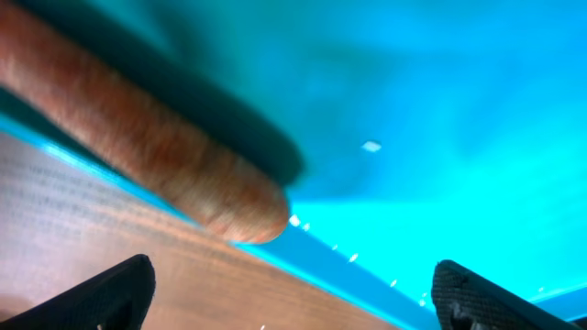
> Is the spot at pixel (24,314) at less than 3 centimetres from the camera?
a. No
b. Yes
a
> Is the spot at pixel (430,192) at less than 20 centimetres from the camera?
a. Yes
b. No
a
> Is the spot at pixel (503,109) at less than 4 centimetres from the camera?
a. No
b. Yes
a
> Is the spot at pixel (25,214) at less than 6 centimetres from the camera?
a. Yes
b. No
b
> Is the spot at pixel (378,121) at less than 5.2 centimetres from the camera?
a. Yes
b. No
b
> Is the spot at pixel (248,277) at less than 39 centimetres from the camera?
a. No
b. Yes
b
